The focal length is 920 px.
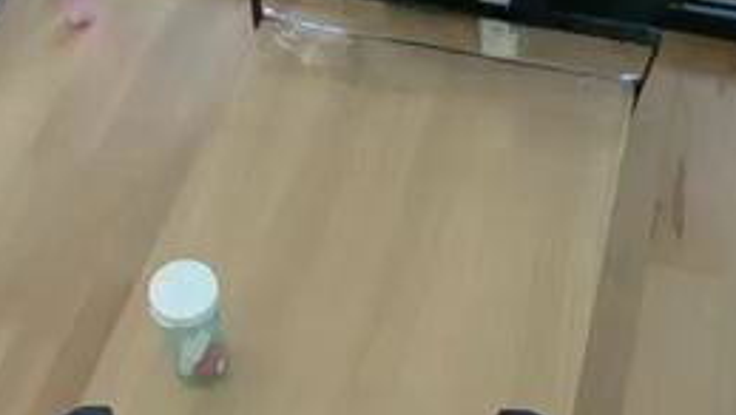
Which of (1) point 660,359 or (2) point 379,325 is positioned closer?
(2) point 379,325

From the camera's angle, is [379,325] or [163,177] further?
[163,177]

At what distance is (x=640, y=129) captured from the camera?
669 millimetres

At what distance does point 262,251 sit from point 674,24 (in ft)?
1.396

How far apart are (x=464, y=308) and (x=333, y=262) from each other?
6.1cm

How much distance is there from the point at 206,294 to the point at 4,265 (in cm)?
30.8

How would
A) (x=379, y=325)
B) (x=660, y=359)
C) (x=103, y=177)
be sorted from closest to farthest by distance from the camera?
(x=379, y=325)
(x=660, y=359)
(x=103, y=177)

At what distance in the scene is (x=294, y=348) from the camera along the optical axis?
0.393 m

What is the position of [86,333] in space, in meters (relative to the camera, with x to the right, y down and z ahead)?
(-0.177, 0.079, 0.555)

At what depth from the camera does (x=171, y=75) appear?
69.4 centimetres

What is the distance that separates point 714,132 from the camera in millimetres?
669

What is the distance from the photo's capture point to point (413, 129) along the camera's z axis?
469 millimetres

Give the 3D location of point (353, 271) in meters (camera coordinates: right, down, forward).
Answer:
(-0.008, 0.029, 0.417)

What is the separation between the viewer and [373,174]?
1.483ft

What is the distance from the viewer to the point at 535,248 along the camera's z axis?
16.85 inches

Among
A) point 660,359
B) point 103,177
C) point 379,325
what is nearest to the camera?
point 379,325

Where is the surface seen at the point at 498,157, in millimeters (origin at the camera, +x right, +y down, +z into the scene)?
(60, -23, 460)

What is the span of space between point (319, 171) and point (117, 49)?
328 millimetres

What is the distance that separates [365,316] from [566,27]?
8.37 inches

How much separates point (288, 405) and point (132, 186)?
0.984 feet

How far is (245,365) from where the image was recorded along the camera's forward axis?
1.270ft

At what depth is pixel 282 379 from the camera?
38.4cm
